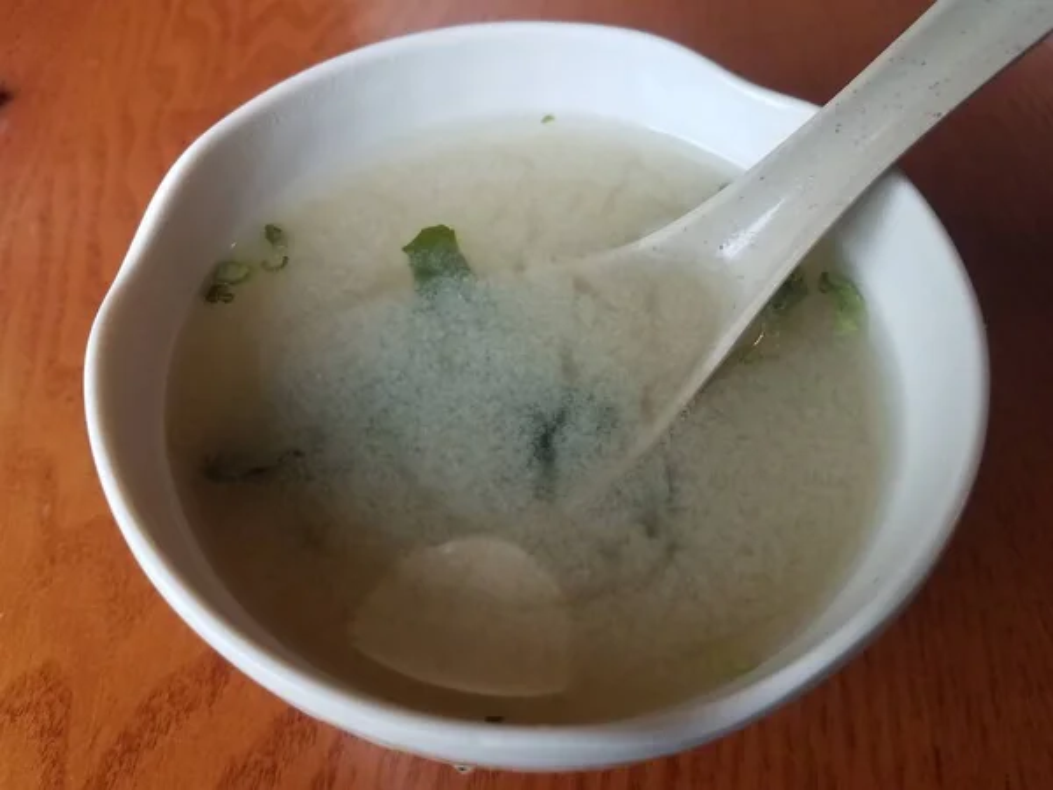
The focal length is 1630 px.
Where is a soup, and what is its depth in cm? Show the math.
Position in the image: (501, 413)
Endpoints: (174, 360), (874, 502)
Apparent span = √((874 - 174)² + (502 - 360)²) = 714 px
Physical span ≈ 9.8 cm
Distance from the camera = focal length · physical span / apparent span = 1630 · 9.8 / 714 = 22.4 cm
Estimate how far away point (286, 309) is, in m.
0.24
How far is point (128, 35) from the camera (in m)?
0.29
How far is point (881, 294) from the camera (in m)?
0.23
